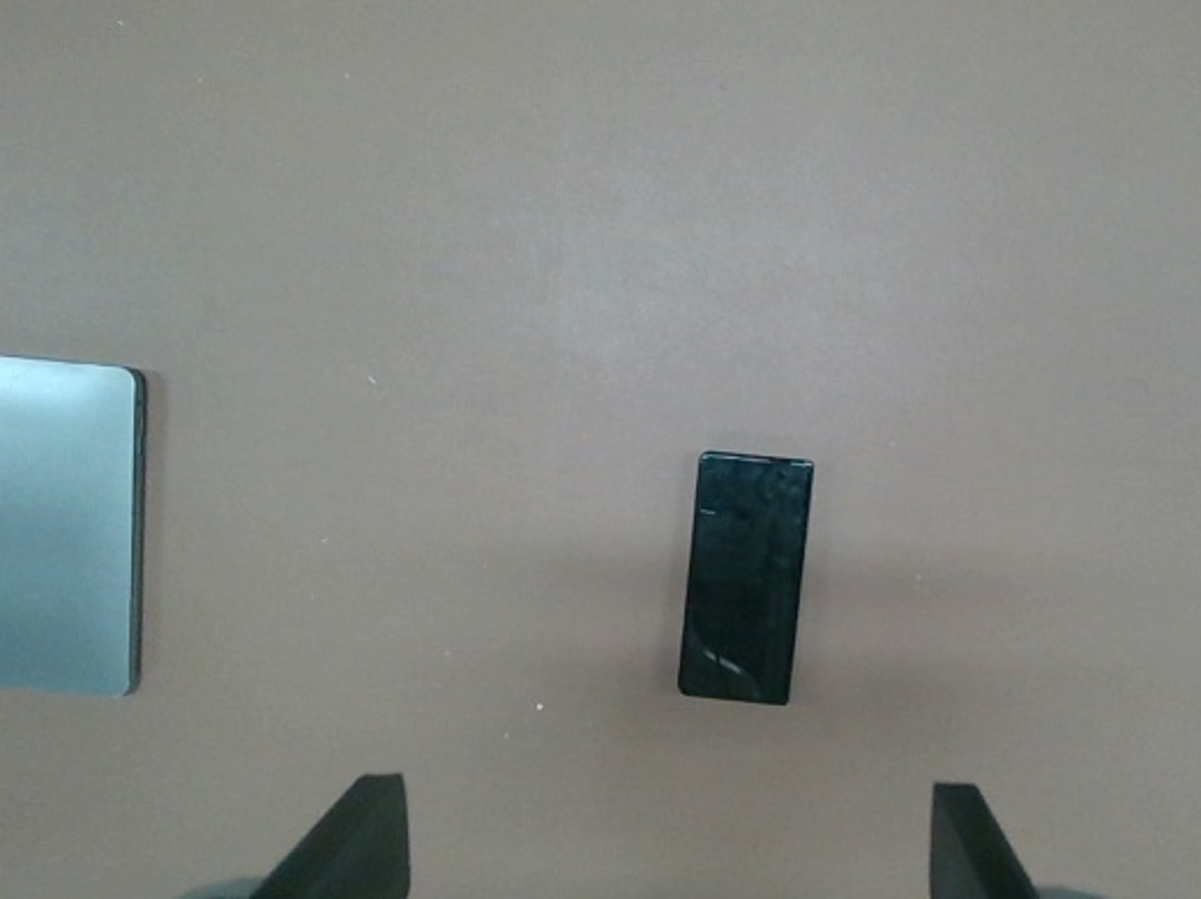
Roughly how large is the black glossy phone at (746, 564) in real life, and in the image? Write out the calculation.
Real size ≈ 15.5 cm
Edge pixels: (733, 700), (757, 457)
Apparent size = √((757 − 733)² + (700 − 457)²) = 244 px
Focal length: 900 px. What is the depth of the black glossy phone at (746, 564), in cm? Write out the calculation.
Distance from the camera = focal length × real size ÷ apparent size = 900 × 15.5 ÷ 244 = 57.2 cm
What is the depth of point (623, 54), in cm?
53.7
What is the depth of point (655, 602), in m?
0.573
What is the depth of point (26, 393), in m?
0.550
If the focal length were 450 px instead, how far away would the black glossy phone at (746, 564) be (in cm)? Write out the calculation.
Distance from the camera = focal length × real size ÷ apparent size = 450 × 15.5 ÷ 244 = 28.6 cm
